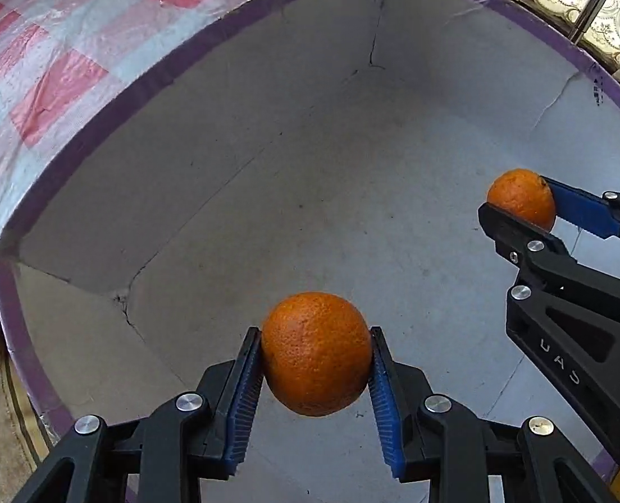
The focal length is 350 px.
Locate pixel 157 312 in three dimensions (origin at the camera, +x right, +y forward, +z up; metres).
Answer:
(-0.100, 0.208, -0.039)

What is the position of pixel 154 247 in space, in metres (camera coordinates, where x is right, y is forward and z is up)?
(-0.103, 0.214, 0.003)

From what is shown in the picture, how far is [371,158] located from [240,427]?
0.696ft

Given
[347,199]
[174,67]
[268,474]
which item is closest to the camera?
[174,67]

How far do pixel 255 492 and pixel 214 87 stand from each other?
21.1 cm

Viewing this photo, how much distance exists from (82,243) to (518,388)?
0.913 ft

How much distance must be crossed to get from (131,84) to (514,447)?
0.601 feet

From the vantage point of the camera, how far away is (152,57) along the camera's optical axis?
136 mm

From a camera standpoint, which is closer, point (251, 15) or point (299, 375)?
point (299, 375)

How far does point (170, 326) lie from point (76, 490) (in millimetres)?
170

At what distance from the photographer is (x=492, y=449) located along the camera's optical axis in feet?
0.194

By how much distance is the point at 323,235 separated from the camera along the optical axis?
8.87 inches

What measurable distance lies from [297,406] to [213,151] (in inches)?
6.36

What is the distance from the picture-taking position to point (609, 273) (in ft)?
0.534

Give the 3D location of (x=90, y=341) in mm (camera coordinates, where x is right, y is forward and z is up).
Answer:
(-108, 141, -44)

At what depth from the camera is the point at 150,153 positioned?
0.159 meters

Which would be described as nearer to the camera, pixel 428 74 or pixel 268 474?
pixel 268 474

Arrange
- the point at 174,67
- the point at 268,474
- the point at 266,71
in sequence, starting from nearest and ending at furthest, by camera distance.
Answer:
the point at 174,67
the point at 268,474
the point at 266,71

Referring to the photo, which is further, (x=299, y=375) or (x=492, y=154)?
(x=492, y=154)

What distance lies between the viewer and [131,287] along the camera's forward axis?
212 millimetres

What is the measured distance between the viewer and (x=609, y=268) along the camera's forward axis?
0.165 meters

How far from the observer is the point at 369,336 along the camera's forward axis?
0.104 metres

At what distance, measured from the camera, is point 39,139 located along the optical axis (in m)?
0.124
